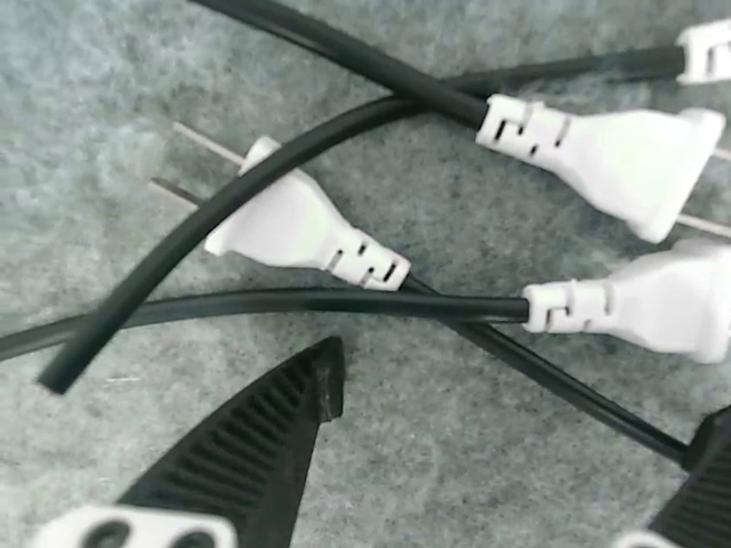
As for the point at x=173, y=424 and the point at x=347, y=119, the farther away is the point at x=173, y=424.
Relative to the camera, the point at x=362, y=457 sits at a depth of 13 centimetres.
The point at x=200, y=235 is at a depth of 9 centimetres.
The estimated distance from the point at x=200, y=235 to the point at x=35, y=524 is 11 centimetres.
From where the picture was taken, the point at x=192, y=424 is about 13 centimetres away.
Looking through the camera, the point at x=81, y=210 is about 11 centimetres away.
